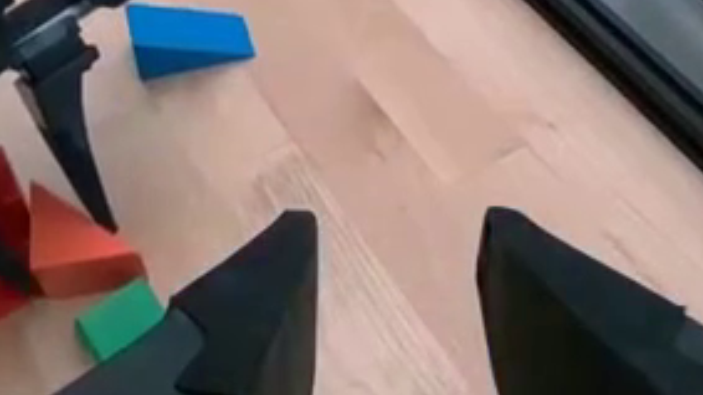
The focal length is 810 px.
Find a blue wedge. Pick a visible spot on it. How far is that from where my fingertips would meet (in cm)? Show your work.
Where the fingertips would meet: pixel (414, 237), depth ≈ 10.9 cm
Blue wedge: pixel (195, 38), depth ≈ 40.4 cm
Forward = object depth - fingertip depth = 40.4 - 10.9 = 29.5 cm
Right of the fingertips ≈ -8.1 cm
Down from the fingertips ≈ -4.9 cm
Straight-line distance = sqrt(forward^2 + right^2 + down^2) = sqrt(29.5^2 + (-8.1)^2 + (-4.9)^2) = 31.0 cm
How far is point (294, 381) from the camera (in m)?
0.078
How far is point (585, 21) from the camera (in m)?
0.418
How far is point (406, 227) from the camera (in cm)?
35.7
